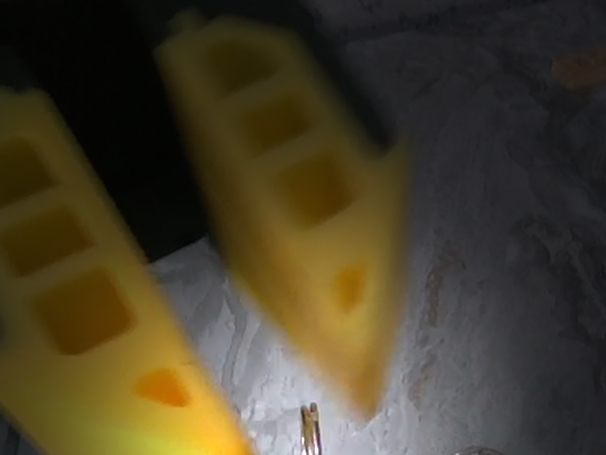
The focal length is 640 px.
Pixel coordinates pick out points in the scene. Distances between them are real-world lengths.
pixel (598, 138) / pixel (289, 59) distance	42.0 centimetres.
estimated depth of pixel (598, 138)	46.2 centimetres.
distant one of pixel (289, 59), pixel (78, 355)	Pixel (289, 59).
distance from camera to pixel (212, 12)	10.8 centimetres.
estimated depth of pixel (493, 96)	52.9 centimetres.
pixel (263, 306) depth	11.6 centimetres.
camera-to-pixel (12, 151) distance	9.5 centimetres.
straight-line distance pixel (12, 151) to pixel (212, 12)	3.9 centimetres.
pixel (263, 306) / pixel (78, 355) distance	4.2 centimetres.
